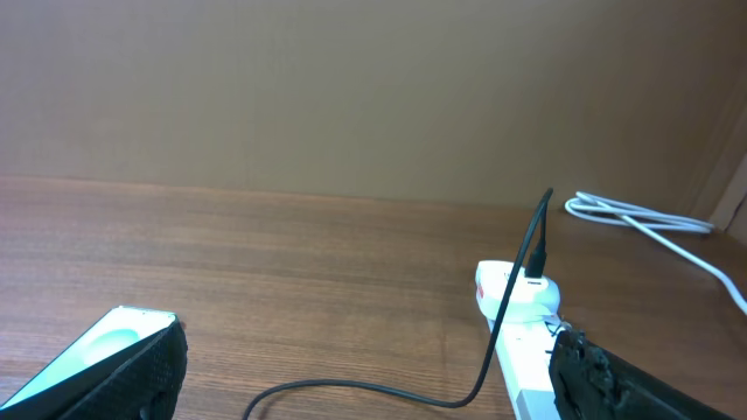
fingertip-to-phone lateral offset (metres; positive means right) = -0.218
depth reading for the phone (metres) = 0.338
